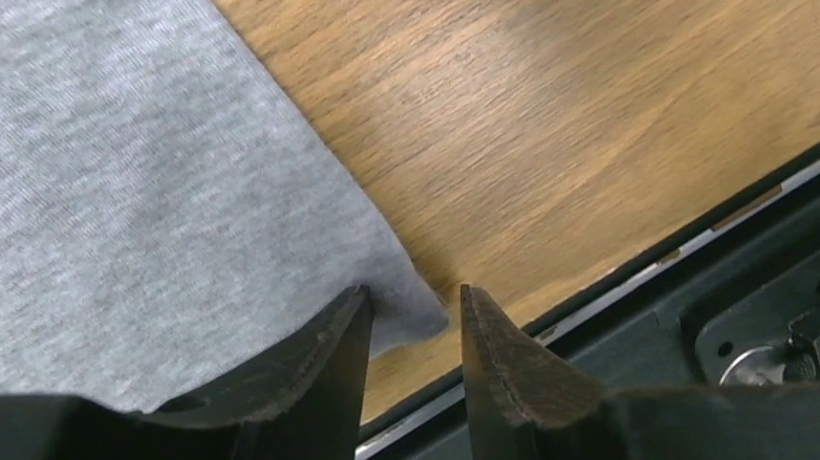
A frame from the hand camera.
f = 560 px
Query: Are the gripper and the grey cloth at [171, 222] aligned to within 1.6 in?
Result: No
